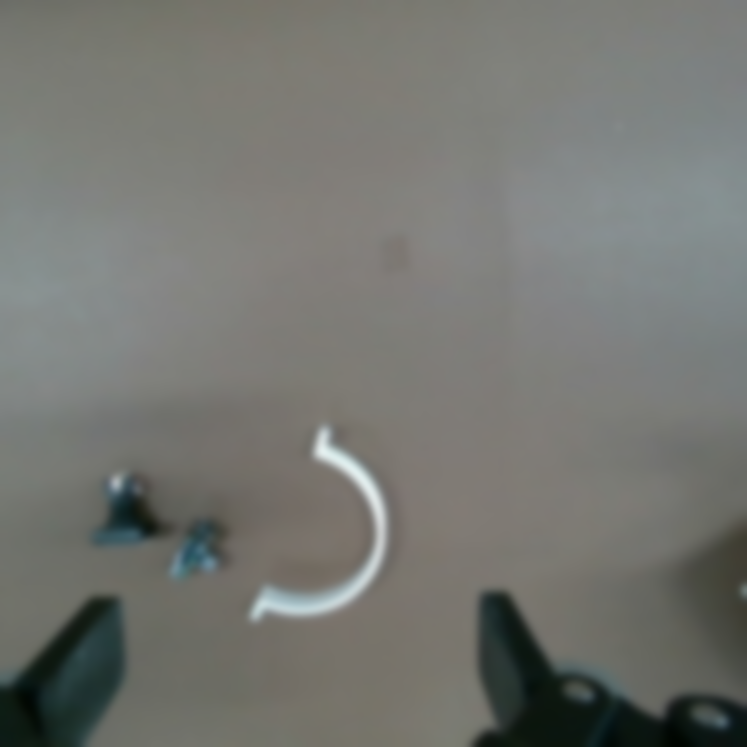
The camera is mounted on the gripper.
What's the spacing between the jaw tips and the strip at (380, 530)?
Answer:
roughly 40.2 cm
